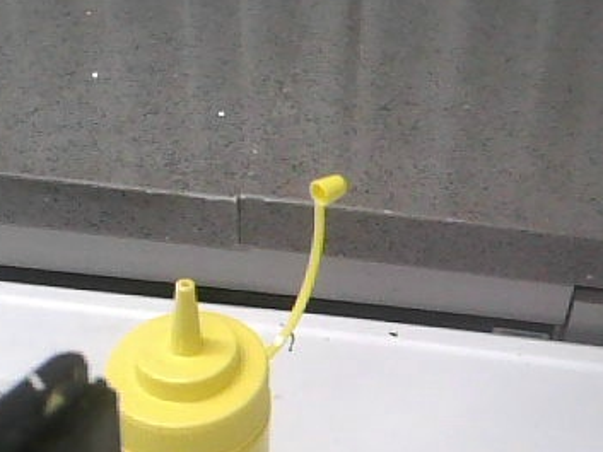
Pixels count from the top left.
Measured from the camera, the surface at 294,428 is 19.8 in away.
Given the surface at 337,38 and the surface at 484,197, the farther one from the lens is the surface at 337,38.
Between the surface at 398,40 and the surface at 282,246, the distance is 11.7 in.
A string stretched from the surface at 337,38 to the surface at 484,197 would measure 10.8 in.
From the lens, the surface at 398,40 is about 29.9 in away.
From the viewpoint of this photo, the surface at 544,98 is 26.4 in away.
